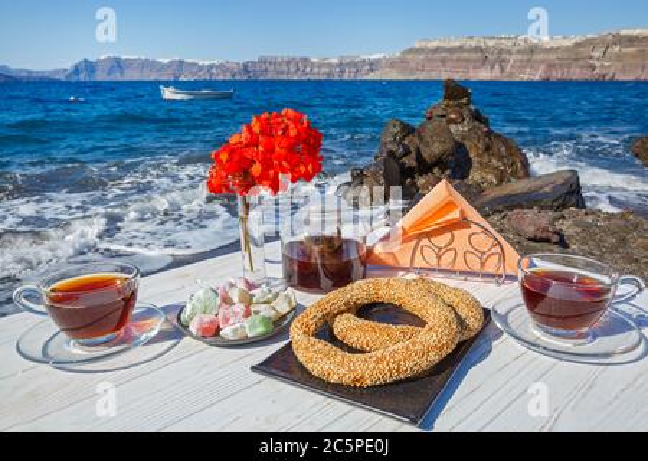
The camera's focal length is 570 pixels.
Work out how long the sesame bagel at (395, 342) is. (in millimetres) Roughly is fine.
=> That's around 141 millimeters.
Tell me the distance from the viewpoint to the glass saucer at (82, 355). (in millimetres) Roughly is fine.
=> Its depth is about 512 millimeters.
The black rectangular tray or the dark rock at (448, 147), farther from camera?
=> I'd go with the dark rock.
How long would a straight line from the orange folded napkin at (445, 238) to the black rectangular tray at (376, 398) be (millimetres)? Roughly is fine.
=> My estimate is 289 millimeters.
